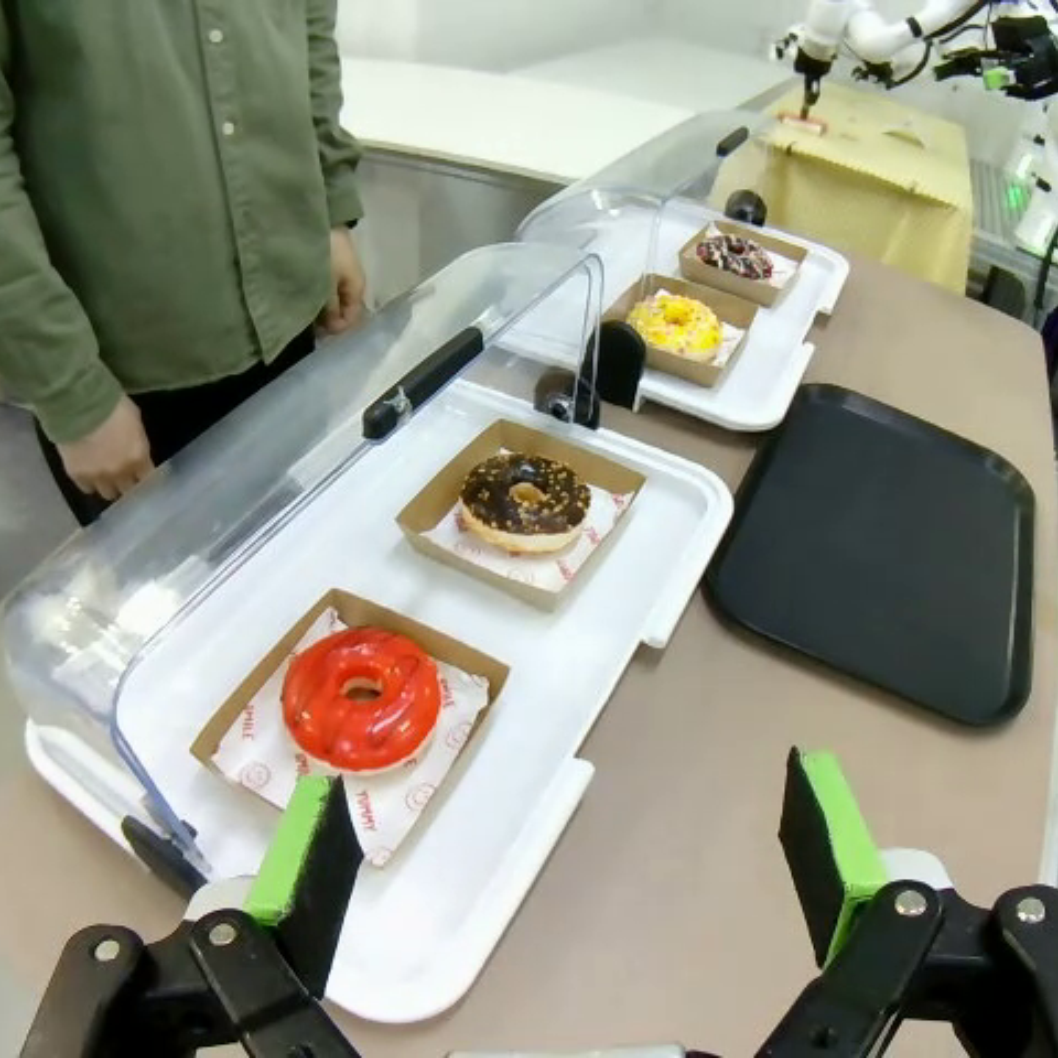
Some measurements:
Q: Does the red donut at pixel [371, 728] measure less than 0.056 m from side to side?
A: no
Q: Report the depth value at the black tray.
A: around 0.599 m
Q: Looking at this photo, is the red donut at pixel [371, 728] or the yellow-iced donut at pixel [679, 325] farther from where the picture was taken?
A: the yellow-iced donut
